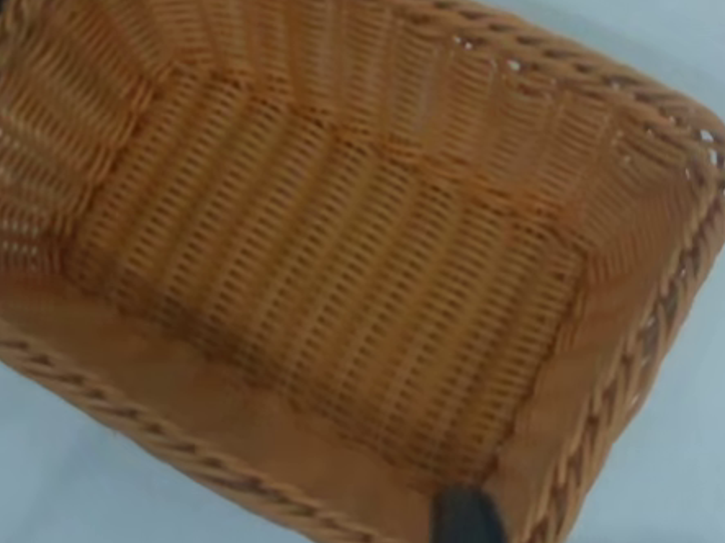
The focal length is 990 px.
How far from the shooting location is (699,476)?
41.3cm

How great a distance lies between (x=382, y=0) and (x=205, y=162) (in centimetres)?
11.6

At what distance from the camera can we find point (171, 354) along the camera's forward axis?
42.9cm

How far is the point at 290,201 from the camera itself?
0.45 meters

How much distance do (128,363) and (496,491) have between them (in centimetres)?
15.3

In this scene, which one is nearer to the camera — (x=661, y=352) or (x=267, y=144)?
(x=661, y=352)

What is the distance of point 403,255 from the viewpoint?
0.44 meters

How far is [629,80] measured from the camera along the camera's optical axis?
375mm

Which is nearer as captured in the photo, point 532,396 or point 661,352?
point 661,352

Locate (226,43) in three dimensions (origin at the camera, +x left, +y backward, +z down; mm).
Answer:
(63, -464, -106)

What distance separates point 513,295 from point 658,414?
0.08 metres

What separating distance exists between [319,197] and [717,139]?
17.1 cm

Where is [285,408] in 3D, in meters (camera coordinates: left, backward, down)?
(0.033, -0.425, 0.059)

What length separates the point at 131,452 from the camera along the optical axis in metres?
0.44

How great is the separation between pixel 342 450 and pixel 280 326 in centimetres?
6.2

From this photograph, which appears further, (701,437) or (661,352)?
(701,437)

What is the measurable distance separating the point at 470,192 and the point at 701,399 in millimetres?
131

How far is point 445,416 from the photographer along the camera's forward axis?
418 mm

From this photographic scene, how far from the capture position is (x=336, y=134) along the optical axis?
0.46m

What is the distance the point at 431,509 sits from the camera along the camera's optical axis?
0.39m

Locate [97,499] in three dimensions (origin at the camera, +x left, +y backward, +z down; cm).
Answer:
(11.7, -43.4, 10.1)
